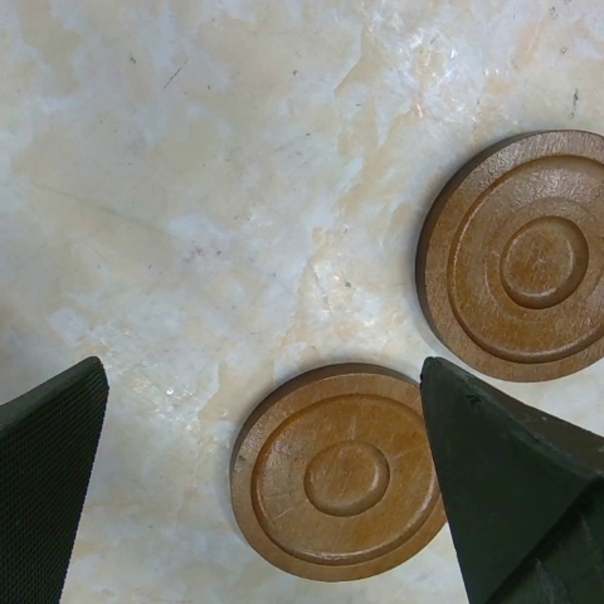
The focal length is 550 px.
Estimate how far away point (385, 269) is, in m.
0.236
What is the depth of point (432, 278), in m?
0.229
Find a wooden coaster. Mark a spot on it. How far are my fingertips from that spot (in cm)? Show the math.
Where the fingertips would meet: pixel (263, 372), depth ≈ 14.9 cm
Wooden coaster: pixel (545, 235), depth ≈ 23.4 cm
Forward = object depth - fingertip depth = 23.4 - 14.9 = 8.5 cm
Right of the fingertips ≈ 12.2 cm
Down from the fingertips ≈ -4.8 cm
Total distance = sqrt(forward^2 + right^2 + down^2) = sqrt(8.5^2 + 12.2^2 + (-4.8)^2) = 15.6 cm
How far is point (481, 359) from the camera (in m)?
0.241
